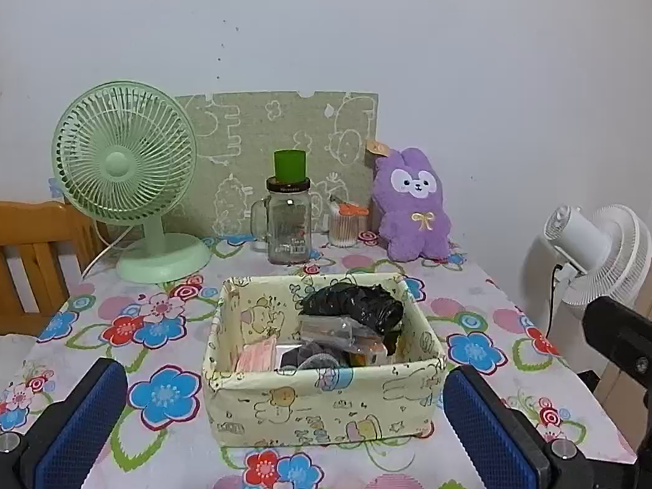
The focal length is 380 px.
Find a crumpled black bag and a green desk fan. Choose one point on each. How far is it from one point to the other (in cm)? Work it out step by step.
Crumpled black bag: at (351, 304), depth ~ 35.4 cm
Green desk fan: at (128, 186), depth ~ 49.6 cm
Offset in the image plane ~ 31.4 cm
Depth offset = 49.6 - 35.4 = 14.2 cm
Straight-line distance = sqrt(offset in the image plane**2 + depth offset**2) = sqrt(31.4**2 + 14.2**2) = 34.5 cm
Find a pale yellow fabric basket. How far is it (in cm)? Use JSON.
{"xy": [323, 403], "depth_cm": 28.9}
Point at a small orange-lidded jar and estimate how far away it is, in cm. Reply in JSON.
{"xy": [348, 226], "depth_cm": 70.0}
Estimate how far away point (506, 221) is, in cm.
80.5
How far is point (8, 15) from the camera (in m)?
0.528
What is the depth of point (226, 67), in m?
0.642
